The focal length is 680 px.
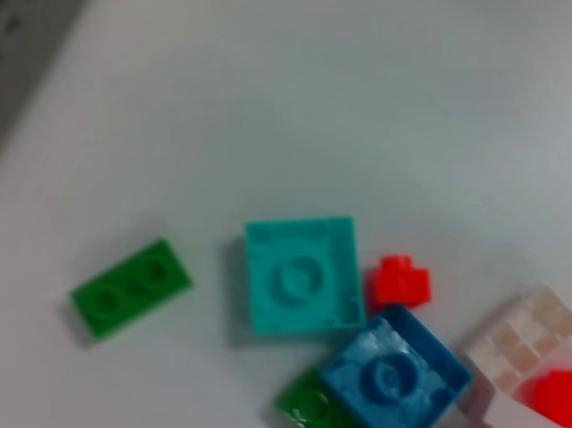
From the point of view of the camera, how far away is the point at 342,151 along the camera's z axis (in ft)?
0.681

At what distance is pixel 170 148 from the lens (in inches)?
8.10

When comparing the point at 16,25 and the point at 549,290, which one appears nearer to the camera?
the point at 16,25

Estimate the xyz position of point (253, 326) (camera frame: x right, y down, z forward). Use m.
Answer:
(-0.009, 0.032, 0.194)

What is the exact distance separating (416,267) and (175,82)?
92 mm

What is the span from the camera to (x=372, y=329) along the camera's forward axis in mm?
191

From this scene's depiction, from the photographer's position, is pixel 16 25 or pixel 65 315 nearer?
pixel 16 25

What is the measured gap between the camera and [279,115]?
20.8 cm

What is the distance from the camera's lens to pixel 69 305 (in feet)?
0.650

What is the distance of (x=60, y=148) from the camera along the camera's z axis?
20.4cm

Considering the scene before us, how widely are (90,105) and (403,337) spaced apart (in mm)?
115

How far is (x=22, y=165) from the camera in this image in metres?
0.203

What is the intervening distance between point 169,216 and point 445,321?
8.8 centimetres

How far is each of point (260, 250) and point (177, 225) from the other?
0.027 meters

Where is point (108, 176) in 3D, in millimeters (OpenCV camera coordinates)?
(-53, -11, 204)

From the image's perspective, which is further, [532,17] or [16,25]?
[532,17]

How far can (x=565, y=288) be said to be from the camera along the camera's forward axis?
0.668 feet

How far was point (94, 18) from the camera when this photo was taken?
0.210 meters

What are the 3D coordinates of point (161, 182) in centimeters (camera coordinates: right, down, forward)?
(-3.7, -0.9, 20.4)

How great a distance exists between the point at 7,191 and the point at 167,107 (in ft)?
0.174

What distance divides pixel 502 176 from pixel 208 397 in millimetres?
110
